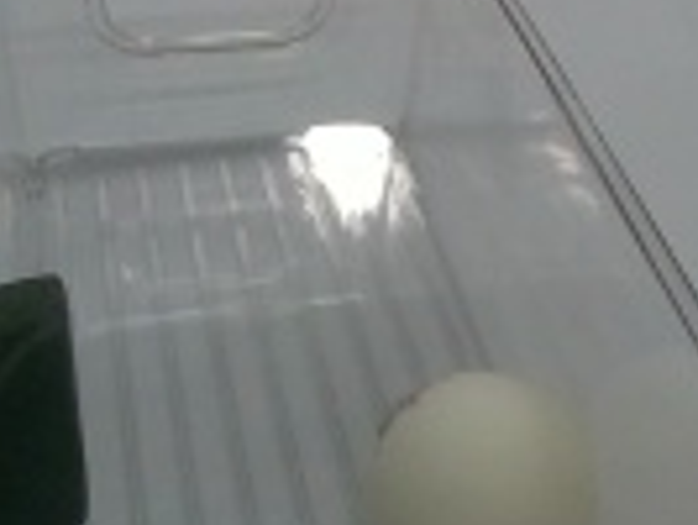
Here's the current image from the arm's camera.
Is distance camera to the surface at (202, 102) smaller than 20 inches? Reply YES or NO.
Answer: YES
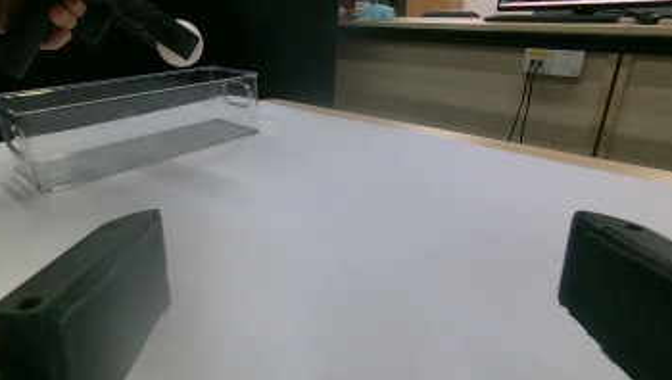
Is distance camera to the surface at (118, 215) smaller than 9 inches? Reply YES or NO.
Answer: NO
